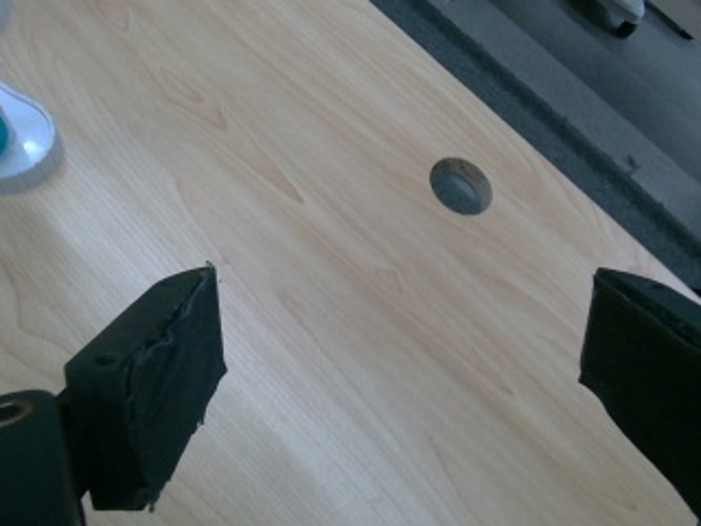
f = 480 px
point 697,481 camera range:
2.6in
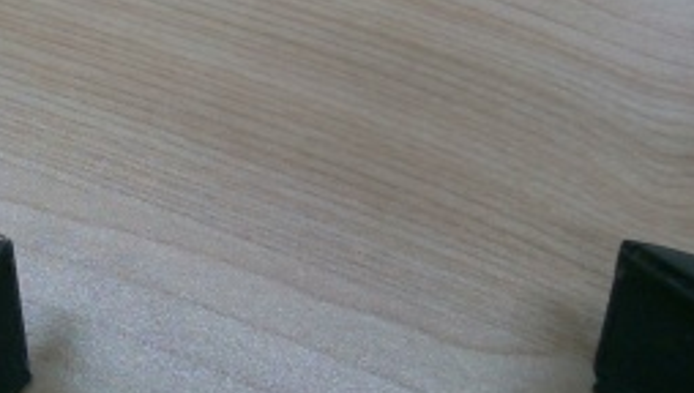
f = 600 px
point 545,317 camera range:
4.2in
